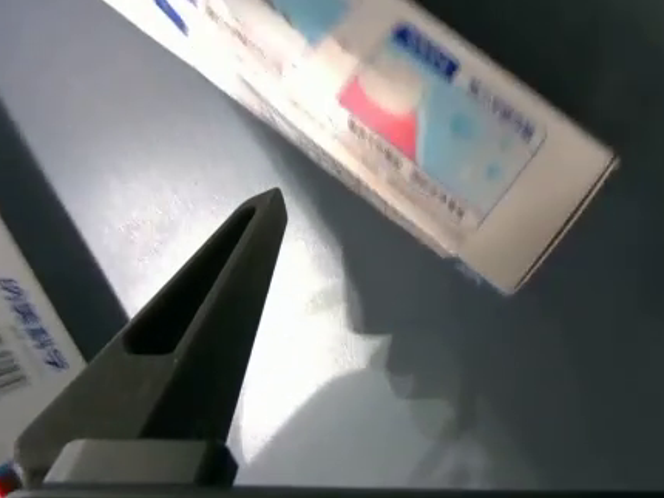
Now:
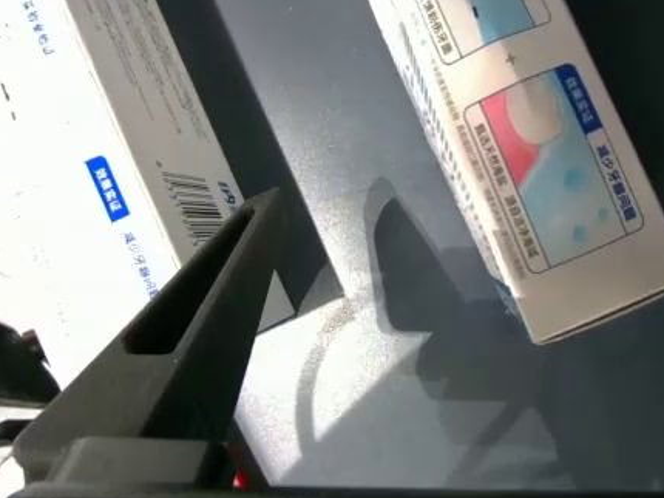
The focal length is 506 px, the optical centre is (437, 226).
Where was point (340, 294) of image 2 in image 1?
hidden
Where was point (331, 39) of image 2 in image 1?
[121, 109]
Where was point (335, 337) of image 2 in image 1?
hidden
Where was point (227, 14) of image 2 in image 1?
[6, 90]
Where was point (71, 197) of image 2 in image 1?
out of view
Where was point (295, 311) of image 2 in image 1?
hidden
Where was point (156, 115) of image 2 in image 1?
out of view
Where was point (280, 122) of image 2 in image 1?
[74, 200]
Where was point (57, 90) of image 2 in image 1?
out of view
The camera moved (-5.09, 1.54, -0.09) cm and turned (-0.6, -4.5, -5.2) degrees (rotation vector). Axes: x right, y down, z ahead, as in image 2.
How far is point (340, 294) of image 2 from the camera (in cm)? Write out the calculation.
Match in image 1: hidden, so can't triangulate
Depth ~ 17.5 cm
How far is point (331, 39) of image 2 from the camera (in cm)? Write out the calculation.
Match in image 1: (121, 109)
Lens distortion: small
Corrected for the turn = (121, 109) rotated by (0.6, 4.5, 5.2) degrees = (184, 83)
Parallax in x = 184 - 331 = -147 px
Pixels from centre = 184 - 437 = -253 px
Depth = (focal length * move right - pixels from centre * move ahead) / parallax = (506 * (-5.09) - (-253) * (-0.09)) / (-147) = (-2575.54 - 22.77) / (-147) = -2598.31 / (-147) = 17.7 cm
